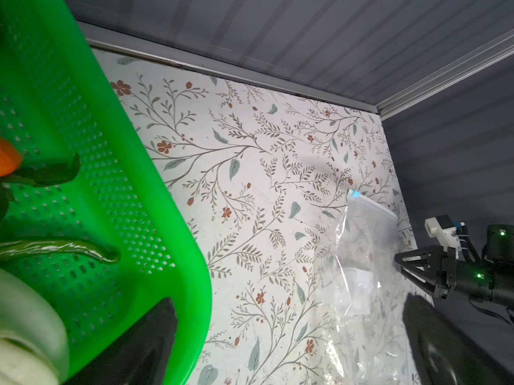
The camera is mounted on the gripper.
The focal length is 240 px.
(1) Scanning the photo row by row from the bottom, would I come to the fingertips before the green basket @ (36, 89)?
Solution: yes
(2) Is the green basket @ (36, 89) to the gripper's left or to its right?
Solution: left
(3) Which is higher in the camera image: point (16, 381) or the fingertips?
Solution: the fingertips
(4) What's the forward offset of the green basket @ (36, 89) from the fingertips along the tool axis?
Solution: approximately 158 mm
